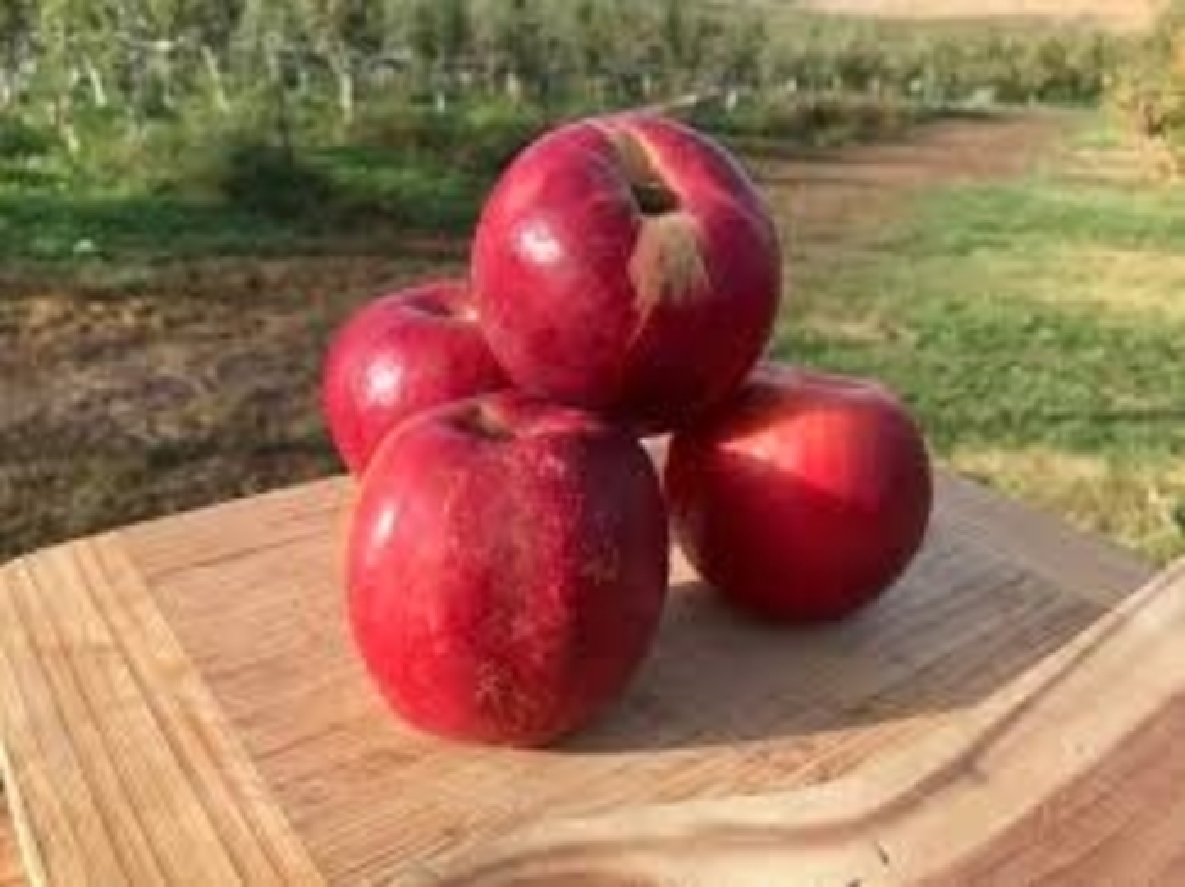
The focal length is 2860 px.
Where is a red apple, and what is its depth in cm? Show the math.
Pixel: (507, 567)
Opposite edges: (469, 740), (544, 402)
Apparent size = sqrt((544 - 469)**2 + (740 - 402)**2) = 346 px
True size ~ 7.7 cm
Depth = focal length * true size / apparent size = 2860 * 7.7 / 346 = 63.6 cm
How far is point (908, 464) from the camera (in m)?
0.69
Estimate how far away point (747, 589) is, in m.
0.71
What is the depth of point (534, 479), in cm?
63.2
